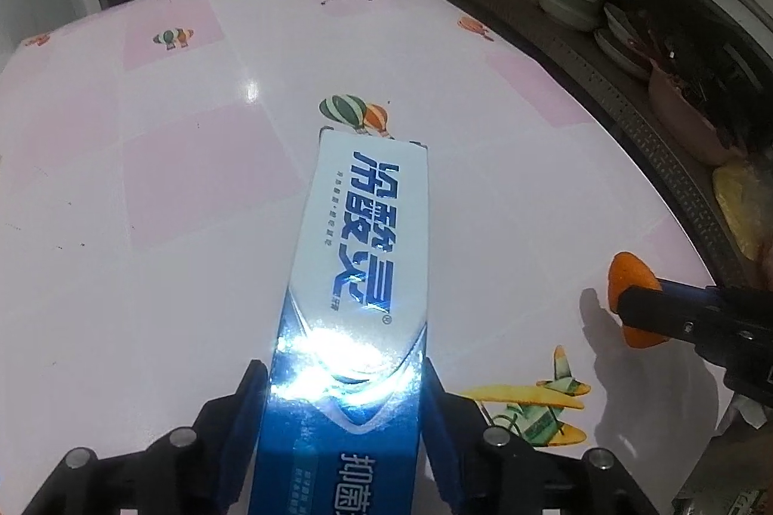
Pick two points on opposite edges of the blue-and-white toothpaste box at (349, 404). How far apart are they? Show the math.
True span: about 4.3 cm
Opposite edges: (269, 394), (418, 414)
Apparent span = sqrt((418 - 269)^2 + (414 - 394)^2) = 150 px
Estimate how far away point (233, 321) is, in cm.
15.2
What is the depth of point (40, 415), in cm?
12.3
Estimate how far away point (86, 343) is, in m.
0.142
